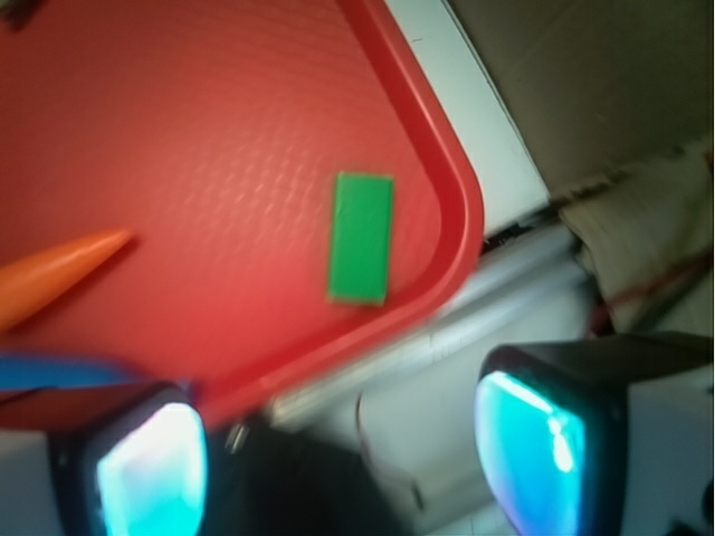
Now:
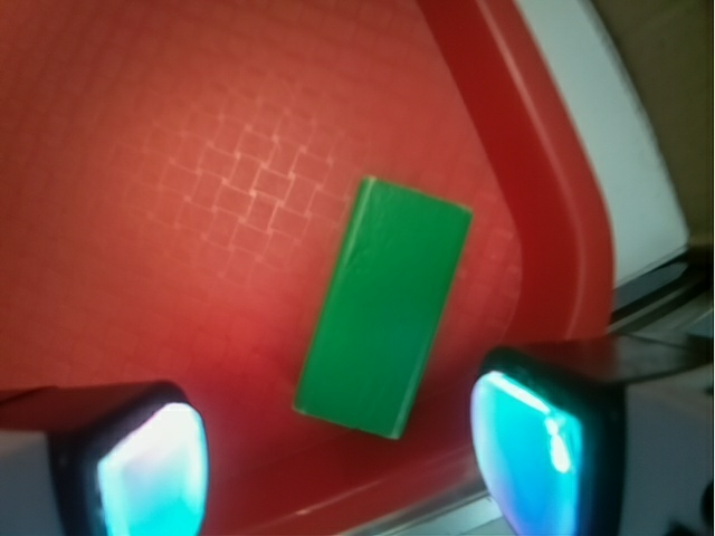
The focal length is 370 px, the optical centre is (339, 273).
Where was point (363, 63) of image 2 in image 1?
[363, 107]
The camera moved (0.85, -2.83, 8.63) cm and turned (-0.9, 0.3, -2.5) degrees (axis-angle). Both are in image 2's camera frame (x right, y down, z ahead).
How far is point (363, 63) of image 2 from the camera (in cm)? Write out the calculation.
In image 1: (363, 107)
Lens distortion: small
With the camera's turn undone = (363, 107) rotated by (0.9, -0.3, 2.5) degrees = (369, 101)
Parallax in y = 101 - 63 = 38 px
Pixels from centre = 101 - 273 = -172 px
Depth = (focal length * move down - pixels from centre * move ahead) / parallax = (370 * (-2.83) - (-172) * 8.63) / 38 = (-1047.1 - (-1484.36)) / 38 = 437.26 / 38 = 11.5 cm
